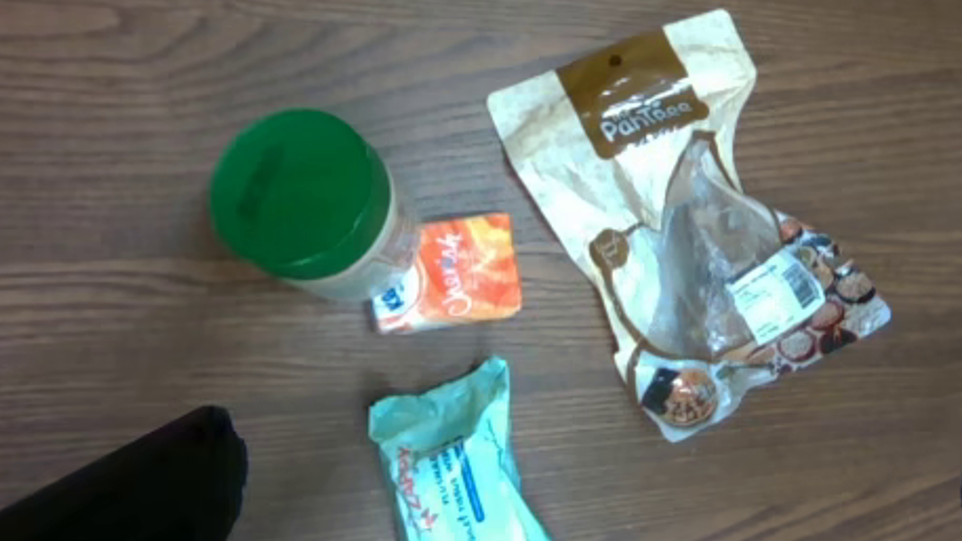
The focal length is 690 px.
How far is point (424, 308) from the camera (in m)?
0.338
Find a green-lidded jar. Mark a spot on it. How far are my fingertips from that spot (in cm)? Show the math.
Where the fingertips would meet: at (567, 447), depth ≈ 9.5 cm
Green-lidded jar: at (312, 215), depth ≈ 26.4 cm
Ahead = object depth - fingertip depth = 26.4 - 9.5 = 16.9 cm
Right of the fingertips ≈ -10.1 cm
Down from the fingertips ≈ -3.0 cm
Distance = sqrt(ahead^2 + right^2 + down^2) = sqrt(16.9^2 + (-10.1)^2 + (-3.0)^2) = 19.9 cm
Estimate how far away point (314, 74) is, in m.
0.358
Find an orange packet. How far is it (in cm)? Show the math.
Pixel: (457, 289)
Edge pixels: (435, 221), (451, 326)
Size in pixels = sqrt((451 - 435)^2 + (326 - 221)^2) = 106 px
Actual size ≈ 5.3 cm
Distance from the camera = focal length * actual size / size in pixels = 690 * 5.3 / 106 = 34.5 cm
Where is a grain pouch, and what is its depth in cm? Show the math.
Pixel: (737, 297)
Edge pixels: (598, 54), (774, 377)
Size in pixels = sqrt((774 - 598)^2 + (377 - 54)^2) = 368 px
Actual size ≈ 21.2 cm
Distance from the camera = focal length * actual size / size in pixels = 690 * 21.2 / 368 = 39.8 cm
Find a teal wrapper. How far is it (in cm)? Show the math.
Pixel: (472, 533)
Edge pixels: (397, 508), (516, 473)
Size in pixels = sqrt((516 - 397)^2 + (508 - 473)^2) = 124 px
Actual size ≈ 5.9 cm
Distance from the camera = focal length * actual size / size in pixels = 690 * 5.9 / 124 = 32.8 cm
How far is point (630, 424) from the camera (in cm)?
39.2
